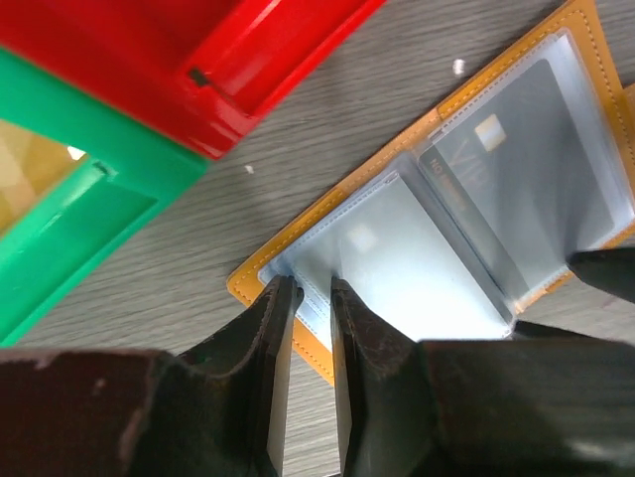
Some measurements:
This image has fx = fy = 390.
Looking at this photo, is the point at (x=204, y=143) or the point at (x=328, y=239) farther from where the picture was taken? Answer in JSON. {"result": "point at (x=328, y=239)"}
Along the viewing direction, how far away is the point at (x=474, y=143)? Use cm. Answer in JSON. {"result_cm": 14.0}
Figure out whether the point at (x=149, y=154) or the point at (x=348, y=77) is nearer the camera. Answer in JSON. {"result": "point at (x=149, y=154)"}
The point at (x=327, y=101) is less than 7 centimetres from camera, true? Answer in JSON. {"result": false}
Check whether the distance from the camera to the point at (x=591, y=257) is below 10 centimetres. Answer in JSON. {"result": false}
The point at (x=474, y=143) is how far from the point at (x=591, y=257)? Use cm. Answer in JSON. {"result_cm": 6.6}
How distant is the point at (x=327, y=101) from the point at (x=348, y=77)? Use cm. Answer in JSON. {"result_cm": 1.0}
